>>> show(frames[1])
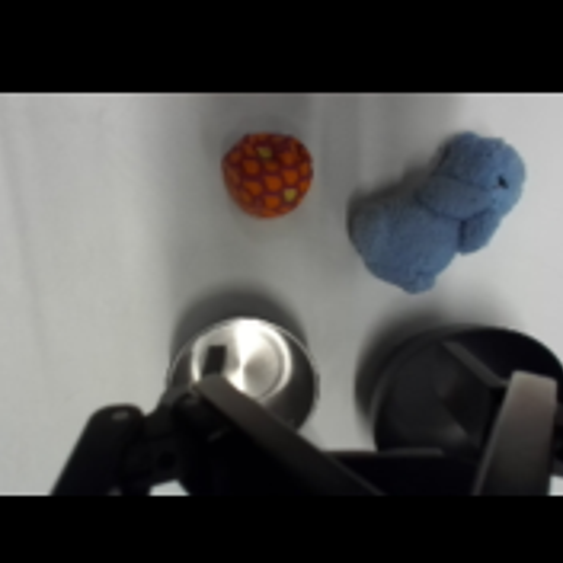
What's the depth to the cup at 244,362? It's about 37.2 cm away.
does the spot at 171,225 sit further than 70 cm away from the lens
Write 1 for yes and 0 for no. 0
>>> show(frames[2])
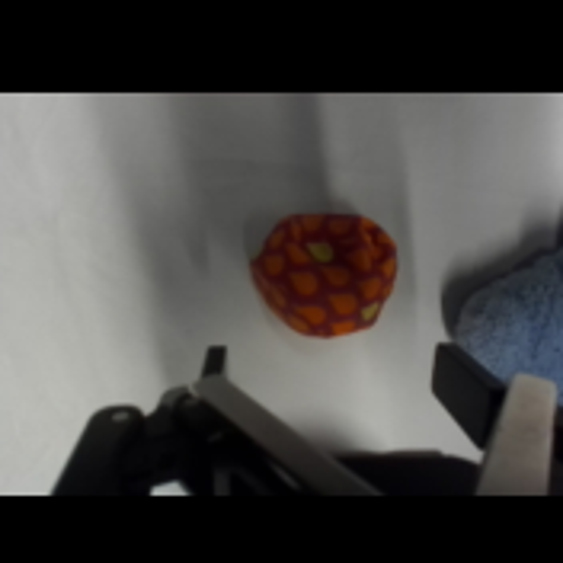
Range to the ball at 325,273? 17.7 cm or so.
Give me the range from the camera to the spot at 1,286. Approximately 20.7 cm.
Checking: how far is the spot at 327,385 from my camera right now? Its depth is about 24.1 cm.
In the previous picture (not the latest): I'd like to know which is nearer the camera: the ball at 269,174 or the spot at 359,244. The ball at 269,174 is nearer the lens.
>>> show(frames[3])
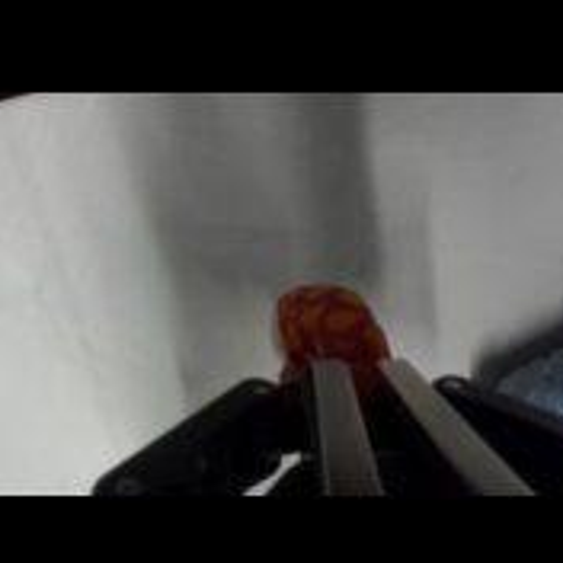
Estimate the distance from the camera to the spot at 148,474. That's 7.7 cm.
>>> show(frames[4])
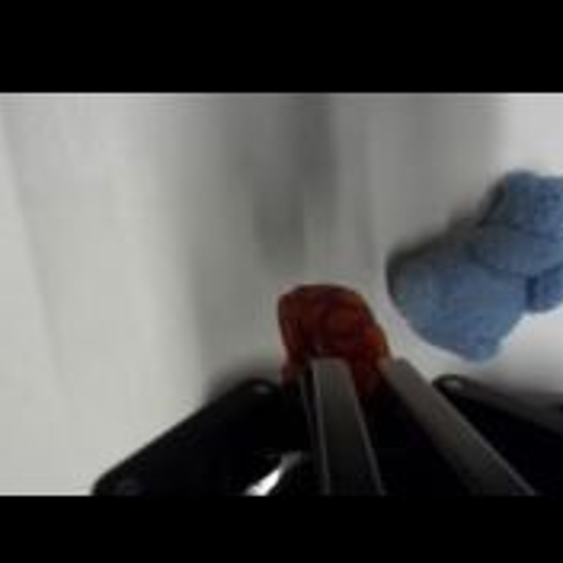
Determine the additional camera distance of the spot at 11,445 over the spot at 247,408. It's 21.0 cm deeper.
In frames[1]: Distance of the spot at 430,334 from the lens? 34.9 cm, roughly.
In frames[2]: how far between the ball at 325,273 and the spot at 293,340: Looks like 7.0 cm.
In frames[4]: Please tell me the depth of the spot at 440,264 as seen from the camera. That's 27.9 cm.
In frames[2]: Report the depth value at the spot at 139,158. Close to 20.5 cm.
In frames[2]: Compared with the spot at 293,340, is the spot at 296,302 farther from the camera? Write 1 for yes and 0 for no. 0
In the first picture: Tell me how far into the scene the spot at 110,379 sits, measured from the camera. Estimated at 36.1 cm.
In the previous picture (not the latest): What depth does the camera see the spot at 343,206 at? It's about 18.8 cm away.
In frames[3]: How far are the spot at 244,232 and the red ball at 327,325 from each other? About 6.8 cm.
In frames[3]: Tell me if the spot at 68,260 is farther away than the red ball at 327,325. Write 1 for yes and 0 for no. 1
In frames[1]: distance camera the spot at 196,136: 33.1 cm.
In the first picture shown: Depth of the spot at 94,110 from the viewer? About 31.7 cm.
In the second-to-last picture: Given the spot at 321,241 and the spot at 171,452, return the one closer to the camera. The spot at 171,452 is the nearer one.
